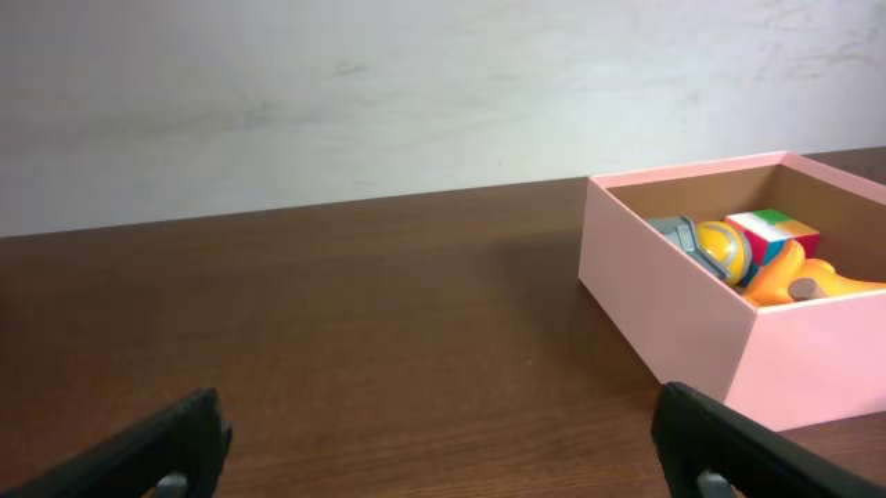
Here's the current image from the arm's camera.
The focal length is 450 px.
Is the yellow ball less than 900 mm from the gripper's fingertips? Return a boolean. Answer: True
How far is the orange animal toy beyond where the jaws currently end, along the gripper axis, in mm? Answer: 177
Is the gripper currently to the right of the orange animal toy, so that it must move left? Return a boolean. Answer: False
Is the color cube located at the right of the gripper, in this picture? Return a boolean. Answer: True
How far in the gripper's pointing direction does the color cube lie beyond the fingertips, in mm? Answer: 284
